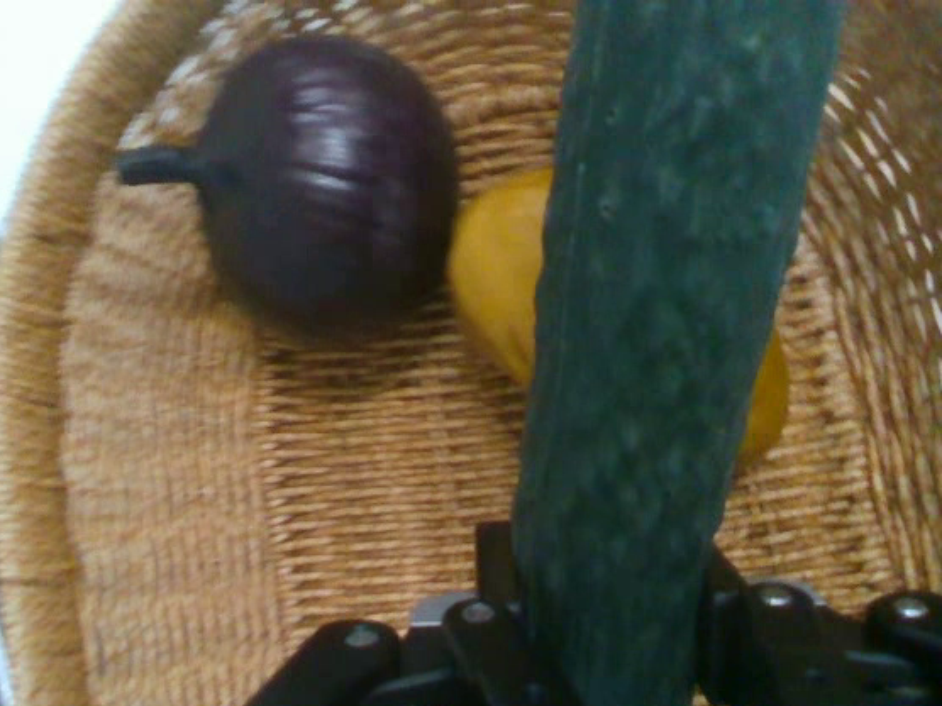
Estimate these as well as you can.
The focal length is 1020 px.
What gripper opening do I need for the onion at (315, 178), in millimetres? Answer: 71 mm
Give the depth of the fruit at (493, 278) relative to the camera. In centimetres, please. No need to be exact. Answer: 24 cm
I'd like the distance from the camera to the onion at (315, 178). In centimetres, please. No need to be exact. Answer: 25 cm
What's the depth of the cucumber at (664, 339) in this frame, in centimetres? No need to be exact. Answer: 13 cm
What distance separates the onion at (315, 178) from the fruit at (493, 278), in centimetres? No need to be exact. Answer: 5 cm
